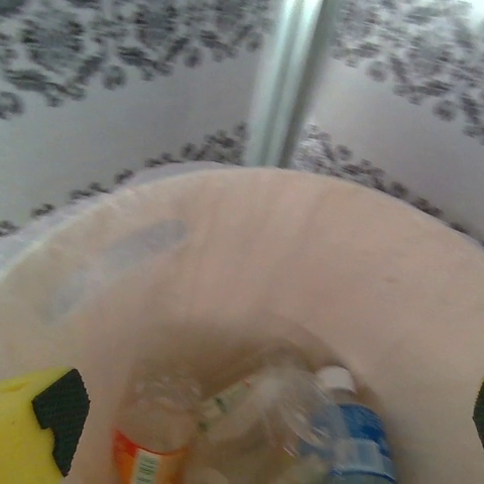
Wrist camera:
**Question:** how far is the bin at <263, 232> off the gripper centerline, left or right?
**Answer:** left 1.0 cm

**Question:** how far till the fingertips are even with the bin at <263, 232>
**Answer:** about 15.0 cm

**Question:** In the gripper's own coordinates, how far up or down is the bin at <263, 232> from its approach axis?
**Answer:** down 2.7 cm

